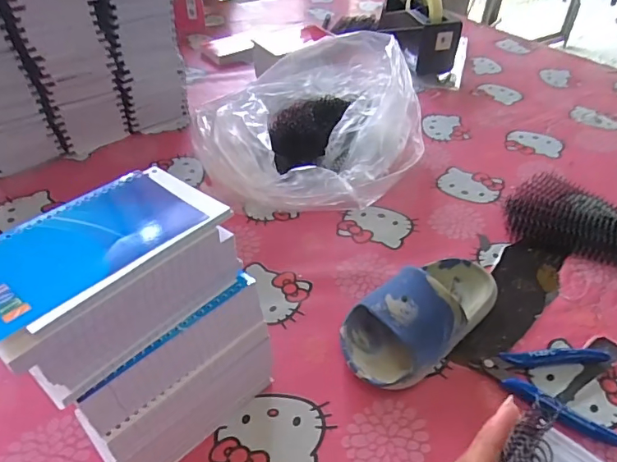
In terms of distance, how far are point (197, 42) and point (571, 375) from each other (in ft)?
2.943

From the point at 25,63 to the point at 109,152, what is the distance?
0.150 metres

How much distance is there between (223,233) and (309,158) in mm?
311

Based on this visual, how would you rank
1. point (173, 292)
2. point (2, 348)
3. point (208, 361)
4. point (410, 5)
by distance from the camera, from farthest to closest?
point (410, 5) > point (208, 361) > point (173, 292) > point (2, 348)

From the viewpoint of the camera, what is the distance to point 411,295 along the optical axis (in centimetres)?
41.2

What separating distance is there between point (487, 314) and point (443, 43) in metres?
0.580

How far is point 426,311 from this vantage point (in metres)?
0.404

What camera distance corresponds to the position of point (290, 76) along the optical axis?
67.6 cm

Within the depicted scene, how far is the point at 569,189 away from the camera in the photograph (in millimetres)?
616

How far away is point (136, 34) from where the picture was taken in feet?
2.092

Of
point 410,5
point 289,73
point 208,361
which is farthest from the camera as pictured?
point 410,5

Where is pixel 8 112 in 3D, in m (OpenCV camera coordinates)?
(-0.367, -0.146, 0.588)

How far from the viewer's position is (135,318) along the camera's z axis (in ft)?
0.927

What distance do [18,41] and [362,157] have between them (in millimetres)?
424

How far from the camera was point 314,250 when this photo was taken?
533 millimetres

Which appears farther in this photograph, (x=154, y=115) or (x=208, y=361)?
(x=154, y=115)

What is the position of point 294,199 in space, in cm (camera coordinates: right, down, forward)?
(-1.6, -3.5, 53.5)

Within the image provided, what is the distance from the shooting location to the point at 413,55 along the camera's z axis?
885 millimetres

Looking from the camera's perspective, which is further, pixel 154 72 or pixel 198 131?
pixel 154 72

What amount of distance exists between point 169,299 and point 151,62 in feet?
1.581

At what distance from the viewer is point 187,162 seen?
2.168 ft

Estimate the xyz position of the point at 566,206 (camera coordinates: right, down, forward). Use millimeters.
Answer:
(319, -30, 589)

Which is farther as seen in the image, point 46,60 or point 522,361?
point 46,60
